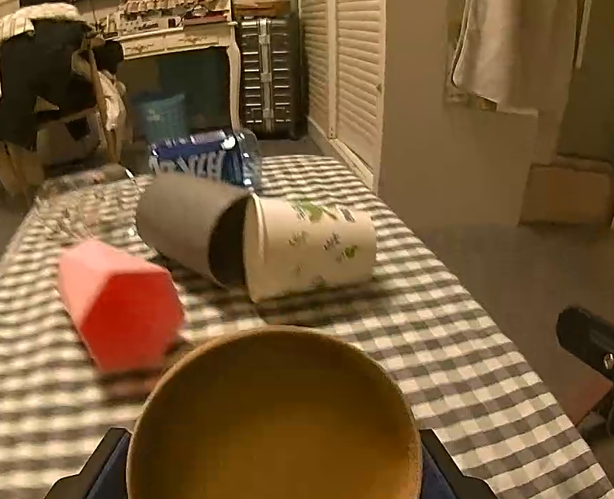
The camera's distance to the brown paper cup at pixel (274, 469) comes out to 105 millimetres.
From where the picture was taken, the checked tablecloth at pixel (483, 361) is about 253 millimetres away.
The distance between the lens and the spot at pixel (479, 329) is 279 millimetres.
